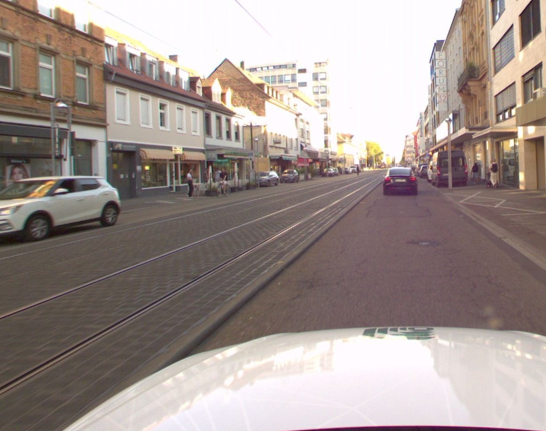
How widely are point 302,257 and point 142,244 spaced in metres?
3.76

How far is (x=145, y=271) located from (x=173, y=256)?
3.32 ft

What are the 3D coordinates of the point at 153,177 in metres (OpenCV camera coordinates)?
(-8.35, -2.95, 35.80)

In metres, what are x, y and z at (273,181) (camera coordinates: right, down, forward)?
(0.32, -3.32, 43.54)

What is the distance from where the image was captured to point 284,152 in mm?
63361

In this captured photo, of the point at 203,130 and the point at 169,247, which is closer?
the point at 169,247

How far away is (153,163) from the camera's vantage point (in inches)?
1417

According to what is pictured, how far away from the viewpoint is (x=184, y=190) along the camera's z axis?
36.4m

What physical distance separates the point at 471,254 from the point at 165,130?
2968 cm

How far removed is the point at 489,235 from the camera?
826 cm

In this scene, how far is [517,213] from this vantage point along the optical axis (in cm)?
1113

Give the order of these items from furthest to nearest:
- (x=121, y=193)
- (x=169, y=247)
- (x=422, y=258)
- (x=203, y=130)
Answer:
1. (x=203, y=130)
2. (x=121, y=193)
3. (x=169, y=247)
4. (x=422, y=258)

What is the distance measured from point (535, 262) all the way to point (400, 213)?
724cm

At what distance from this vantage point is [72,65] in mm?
25160

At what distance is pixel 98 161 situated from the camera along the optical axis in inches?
1073

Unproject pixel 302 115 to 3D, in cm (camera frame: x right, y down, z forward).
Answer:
(538, -1741, 7680)

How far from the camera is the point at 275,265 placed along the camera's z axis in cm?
679

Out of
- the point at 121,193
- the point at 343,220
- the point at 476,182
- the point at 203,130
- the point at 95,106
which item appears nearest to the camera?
the point at 343,220

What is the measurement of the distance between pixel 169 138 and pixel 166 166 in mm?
2052

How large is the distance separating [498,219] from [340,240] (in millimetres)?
4538

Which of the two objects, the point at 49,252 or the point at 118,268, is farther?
the point at 49,252

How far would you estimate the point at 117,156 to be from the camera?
30.9 metres

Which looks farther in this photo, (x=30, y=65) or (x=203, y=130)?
(x=203, y=130)
